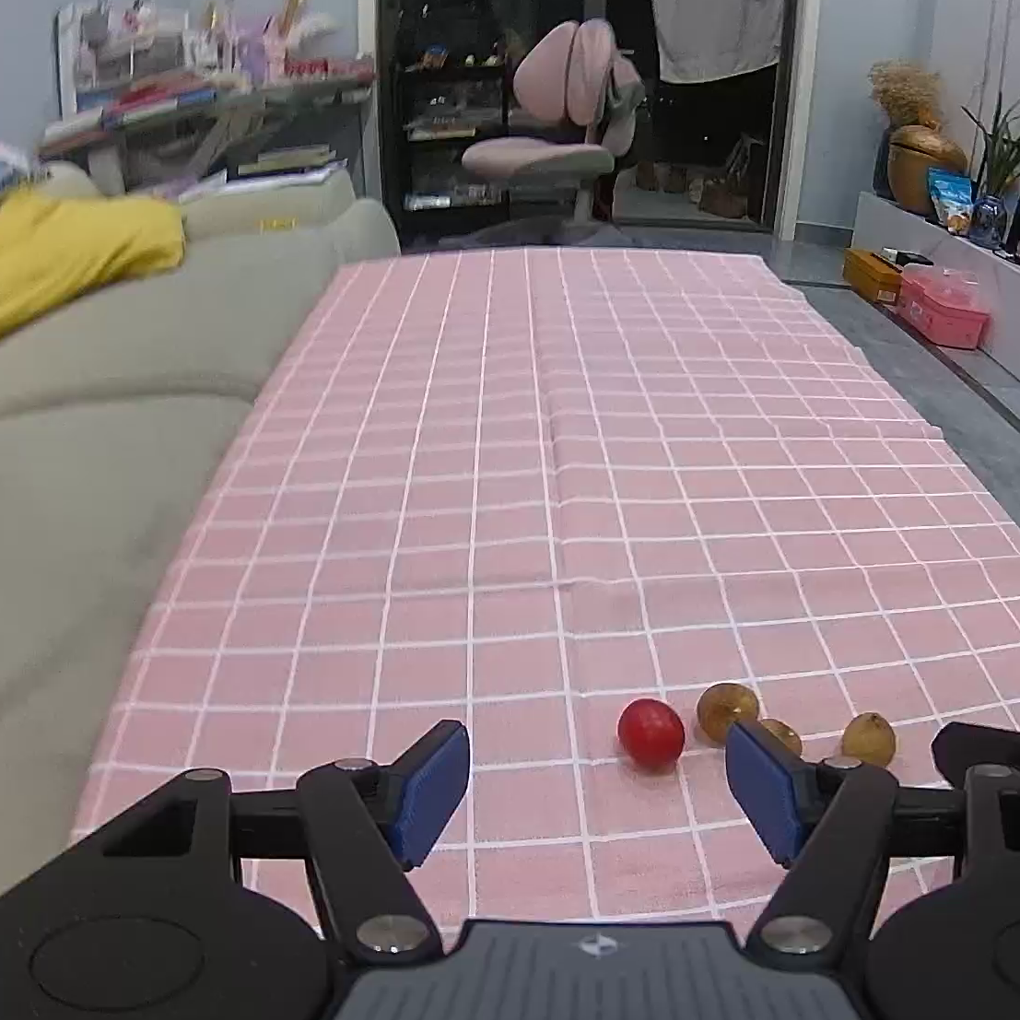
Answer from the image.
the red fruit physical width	3.1cm
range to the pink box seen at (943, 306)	174.9cm
